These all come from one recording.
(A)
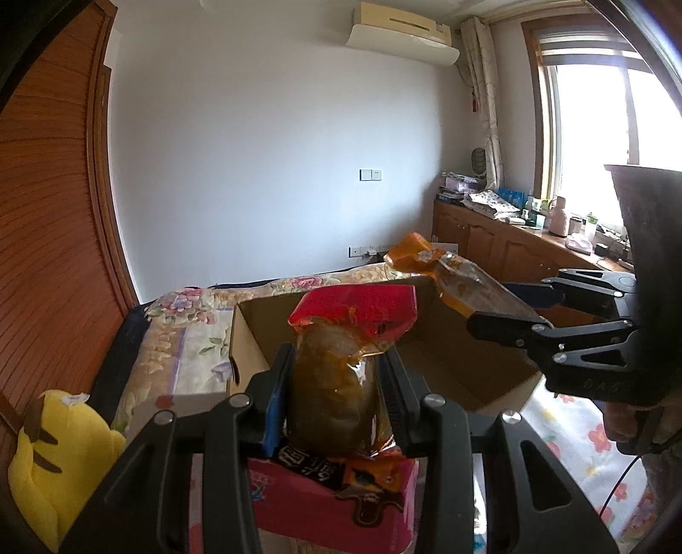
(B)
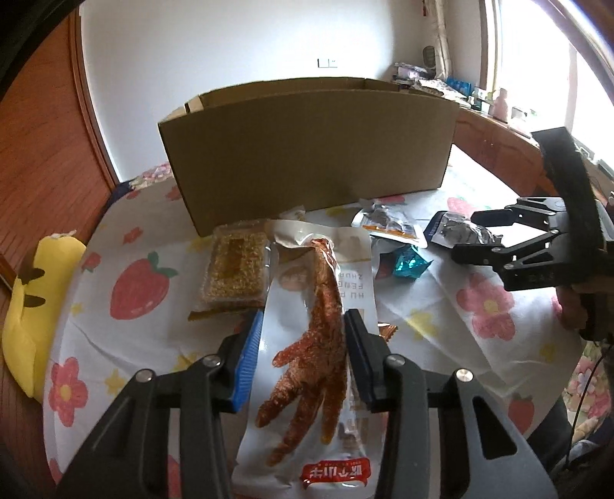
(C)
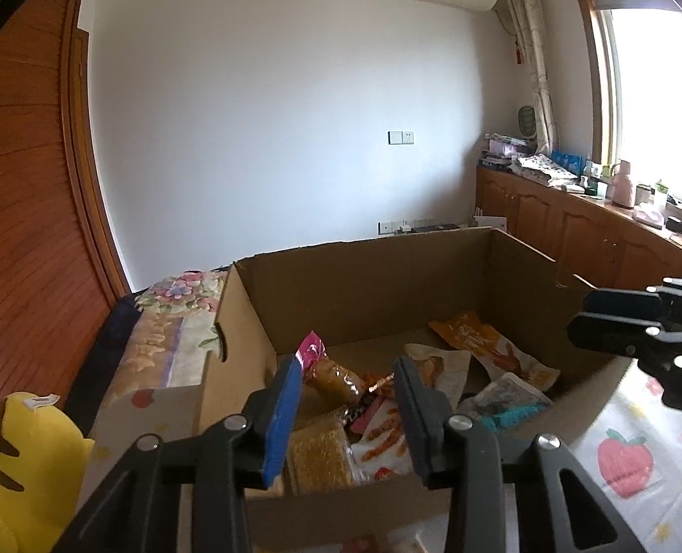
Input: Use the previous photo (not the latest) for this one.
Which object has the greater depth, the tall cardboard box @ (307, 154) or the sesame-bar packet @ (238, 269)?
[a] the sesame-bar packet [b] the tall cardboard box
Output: b
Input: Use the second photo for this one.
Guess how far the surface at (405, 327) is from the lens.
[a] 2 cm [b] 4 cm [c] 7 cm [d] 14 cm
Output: d
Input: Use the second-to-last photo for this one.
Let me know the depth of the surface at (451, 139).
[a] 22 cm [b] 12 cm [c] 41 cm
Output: a
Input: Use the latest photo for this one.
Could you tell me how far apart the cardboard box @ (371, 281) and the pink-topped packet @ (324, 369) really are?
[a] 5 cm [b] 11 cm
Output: b
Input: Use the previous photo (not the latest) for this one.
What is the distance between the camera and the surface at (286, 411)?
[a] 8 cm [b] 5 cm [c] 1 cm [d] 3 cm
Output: a
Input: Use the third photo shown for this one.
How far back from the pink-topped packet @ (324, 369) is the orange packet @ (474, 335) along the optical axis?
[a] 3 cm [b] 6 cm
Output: b
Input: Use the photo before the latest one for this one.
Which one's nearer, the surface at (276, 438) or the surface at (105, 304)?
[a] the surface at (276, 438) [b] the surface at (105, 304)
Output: a
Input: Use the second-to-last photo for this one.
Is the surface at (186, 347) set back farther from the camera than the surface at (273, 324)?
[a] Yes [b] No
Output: a
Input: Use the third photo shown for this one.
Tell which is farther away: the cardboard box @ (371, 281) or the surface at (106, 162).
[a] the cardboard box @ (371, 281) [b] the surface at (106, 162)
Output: b
